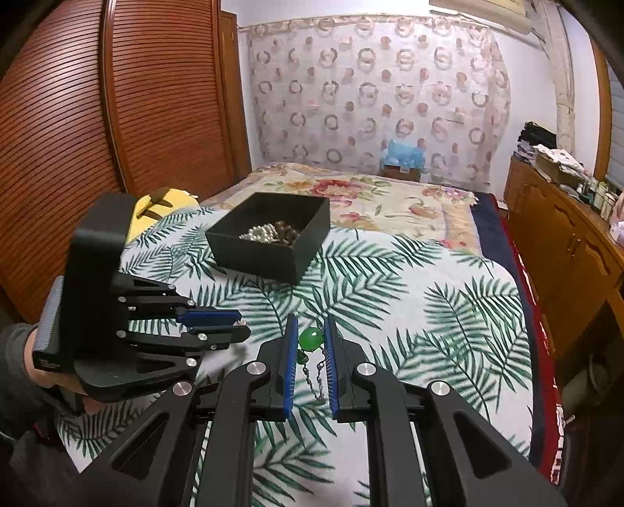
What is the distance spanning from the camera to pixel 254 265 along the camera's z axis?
28.8cm

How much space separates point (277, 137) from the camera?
209.6 cm

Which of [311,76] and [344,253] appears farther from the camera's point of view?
[311,76]

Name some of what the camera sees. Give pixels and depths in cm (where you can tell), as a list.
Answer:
- louvred wardrobe (97,116)
- green-stone chain necklace (311,339)
- floral blanket (390,194): 114.7 cm
- wooden cabinet (565,242)
- leaf-print cloth (448,312): 22.9 cm

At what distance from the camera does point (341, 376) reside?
7.5cm

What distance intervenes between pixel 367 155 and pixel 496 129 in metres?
1.197

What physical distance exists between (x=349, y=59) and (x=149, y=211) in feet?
6.205

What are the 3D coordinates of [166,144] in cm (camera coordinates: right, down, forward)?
(-67.2, -55.1, 87.3)

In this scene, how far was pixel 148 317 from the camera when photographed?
0.163m

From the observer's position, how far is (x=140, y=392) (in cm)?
9.7

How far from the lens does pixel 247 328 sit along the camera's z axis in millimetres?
197

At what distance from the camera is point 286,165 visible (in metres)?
1.455

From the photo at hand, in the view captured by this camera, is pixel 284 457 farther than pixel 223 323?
No

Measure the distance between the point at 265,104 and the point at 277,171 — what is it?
1092mm

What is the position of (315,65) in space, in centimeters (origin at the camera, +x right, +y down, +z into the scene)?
(3.8, -169.0, 154.3)

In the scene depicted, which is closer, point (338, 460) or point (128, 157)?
point (338, 460)

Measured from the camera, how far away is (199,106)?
3.177 feet

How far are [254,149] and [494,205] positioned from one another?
2161mm
